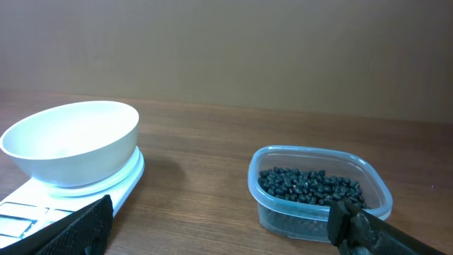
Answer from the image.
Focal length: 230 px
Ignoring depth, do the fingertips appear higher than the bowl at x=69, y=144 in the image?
No
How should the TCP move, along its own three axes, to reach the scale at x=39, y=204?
0.239 m to the left, 0.142 m down, 0.152 m forward
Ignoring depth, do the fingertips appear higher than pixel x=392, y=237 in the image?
Yes
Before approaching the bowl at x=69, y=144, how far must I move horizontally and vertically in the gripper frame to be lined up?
0.256 m to the left, 0.111 m down
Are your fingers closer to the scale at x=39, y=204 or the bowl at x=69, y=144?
The scale
